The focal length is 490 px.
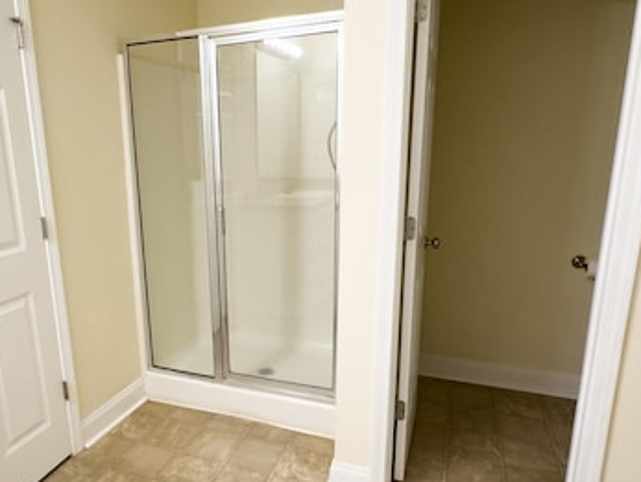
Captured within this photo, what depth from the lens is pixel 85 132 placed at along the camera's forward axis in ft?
6.69

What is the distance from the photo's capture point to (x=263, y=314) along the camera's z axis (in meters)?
2.96

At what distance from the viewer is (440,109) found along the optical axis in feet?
8.97

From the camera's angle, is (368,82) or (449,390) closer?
(368,82)

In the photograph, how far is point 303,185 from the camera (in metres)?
2.88

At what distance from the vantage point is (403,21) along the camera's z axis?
1550mm

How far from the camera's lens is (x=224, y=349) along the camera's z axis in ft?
8.19

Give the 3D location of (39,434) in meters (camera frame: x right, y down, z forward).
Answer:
(-1.16, 0.80, 1.82)

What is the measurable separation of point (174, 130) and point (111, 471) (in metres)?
1.76

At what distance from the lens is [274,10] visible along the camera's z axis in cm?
282

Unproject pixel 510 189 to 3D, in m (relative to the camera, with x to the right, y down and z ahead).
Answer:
(0.94, -0.25, 2.72)

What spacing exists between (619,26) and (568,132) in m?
0.47

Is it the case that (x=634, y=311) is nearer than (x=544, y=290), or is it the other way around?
(x=634, y=311)

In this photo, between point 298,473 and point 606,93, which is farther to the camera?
point 606,93

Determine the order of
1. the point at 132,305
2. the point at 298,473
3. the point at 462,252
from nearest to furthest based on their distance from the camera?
1. the point at 298,473
2. the point at 132,305
3. the point at 462,252

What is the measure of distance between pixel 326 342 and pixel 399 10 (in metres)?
1.82

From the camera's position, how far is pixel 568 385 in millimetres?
2807

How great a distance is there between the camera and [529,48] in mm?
2585

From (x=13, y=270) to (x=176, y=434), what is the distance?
43.4 inches

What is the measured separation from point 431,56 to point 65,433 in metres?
2.12

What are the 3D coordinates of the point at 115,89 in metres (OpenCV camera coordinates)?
(-0.98, -0.71, 2.22)

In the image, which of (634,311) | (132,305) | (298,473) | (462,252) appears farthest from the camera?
(462,252)

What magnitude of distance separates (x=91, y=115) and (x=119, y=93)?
0.23 m
